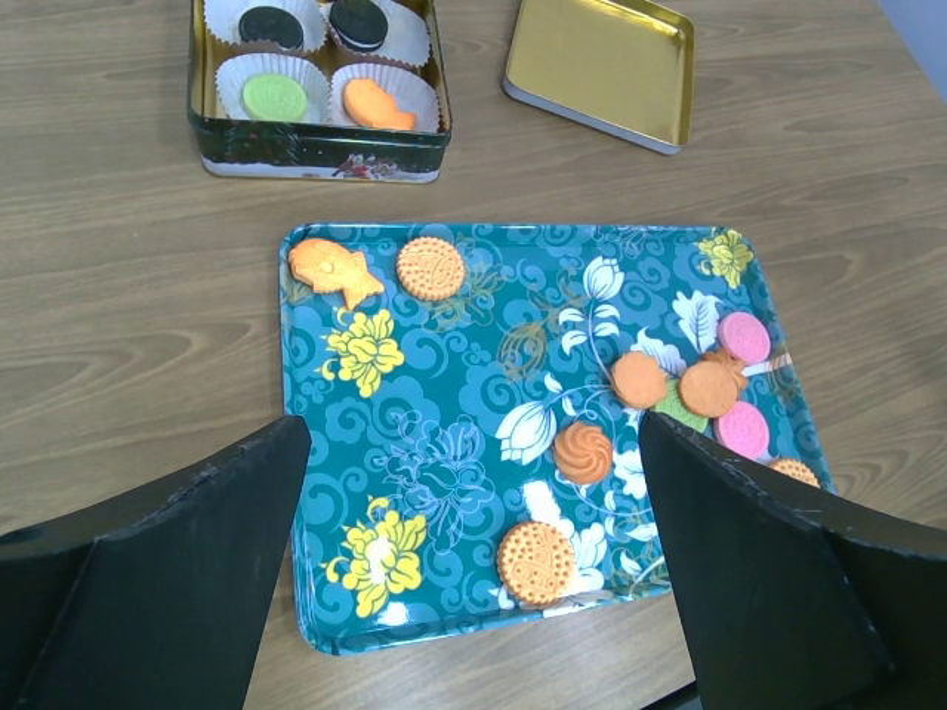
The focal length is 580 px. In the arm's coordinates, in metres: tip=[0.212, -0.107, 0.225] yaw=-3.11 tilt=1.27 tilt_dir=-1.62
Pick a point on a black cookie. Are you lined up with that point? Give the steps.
Black cookie: at (363, 25)
Spot straight below the gripper: (388, 520)
Error right in the picture: about -0.042 m
Error up in the picture: about 0.378 m
Picture right, in the arm's axes = (cos(yaw), sin(yaw)) = (cos(-3.11), sin(-3.11)) = (-1.000, -0.032)
Picture up, in the arm's axes = (-sin(yaw), cos(yaw)) = (0.032, -1.000)
Move = error right * picture right + error up * picture up = -0.042 * (-1.000, -0.032) + 0.378 * (0.032, -1.000) = (0.054, -0.377) m
New position = tip + move = (0.212, -0.107) + (0.054, -0.377) = (0.266, -0.484) m
Length of the move = sqrt(0.054^2 + (-0.377)^2) = 0.381 m
Lined up (within 0.02 m)? 0.381 >= 0.02, so no
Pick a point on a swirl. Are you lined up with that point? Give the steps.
Swirl: at (583, 450)
Spot straight below the gripper: (388, 520)
Error right in the picture: about 0.125 m
Error up in the picture: about 0.047 m
Picture right, in the arm's axes = (cos(yaw), sin(yaw)) = (cos(-3.11), sin(-3.11)) = (-1.000, -0.032)
Picture up, in the arm's axes = (-sin(yaw), cos(yaw)) = (0.032, -1.000)
Move = error right * picture right + error up * picture up = 0.125 * (-1.000, -0.032) + 0.047 * (0.032, -1.000) = (-0.123, -0.051) m
New position = tip + move = (0.212, -0.107) + (-0.123, -0.051) = (0.089, -0.158) m
Length of the move = sqrt((-0.123)^2 + (-0.051)^2) = 0.133 m
Lined up (within 0.02 m)? 0.133 >= 0.02, so no
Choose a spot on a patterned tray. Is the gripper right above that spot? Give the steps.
Patterned tray: at (435, 406)
Spot straight below the gripper: (388, 520)
Error right in the picture: about 0.027 m
Error up in the picture: about 0.074 m
Picture right, in the arm's axes = (cos(yaw), sin(yaw)) = (cos(-3.11), sin(-3.11)) = (-1.000, -0.032)
Picture up, in the arm's axes = (-sin(yaw), cos(yaw)) = (0.032, -1.000)
Move = error right * picture right + error up * picture up = 0.027 * (-1.000, -0.032) + 0.074 * (0.032, -1.000) = (-0.025, -0.075) m
New position = tip + move = (0.212, -0.107) + (-0.025, -0.075) = (0.187, -0.182) m
Length of the move = sqrt((-0.025)^2 + (-0.075)^2) = 0.079 m
Lined up (within 0.02 m)? 0.079 >= 0.02, so no
